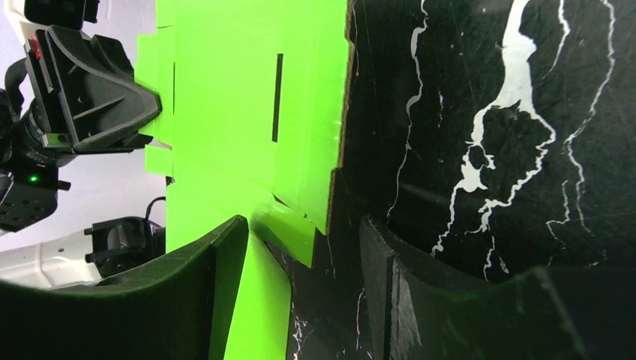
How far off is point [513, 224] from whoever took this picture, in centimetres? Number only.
9.6

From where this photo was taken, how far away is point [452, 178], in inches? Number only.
4.4

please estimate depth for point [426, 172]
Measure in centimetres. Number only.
12.2

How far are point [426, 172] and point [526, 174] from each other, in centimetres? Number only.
3.6

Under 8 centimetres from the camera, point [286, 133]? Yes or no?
no

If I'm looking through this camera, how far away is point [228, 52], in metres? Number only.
0.174

